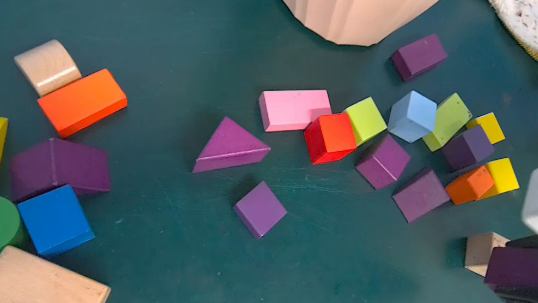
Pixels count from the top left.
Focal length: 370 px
[request] If you stuck a marker halfway between the cube near x=55, y=219 and the purple brick near x=258, y=207, which side of the marker would the cube near x=55, y=219 be on, right or left?
1: right 2: left
[reply] 2: left
[request] If we want the cube near x=55, y=219 and the purple brick near x=258, y=207 less likely to touch, which way should the purple brick near x=258, y=207 be nudged sideways in the picture, left or right?
1: right 2: left
[reply] 1: right
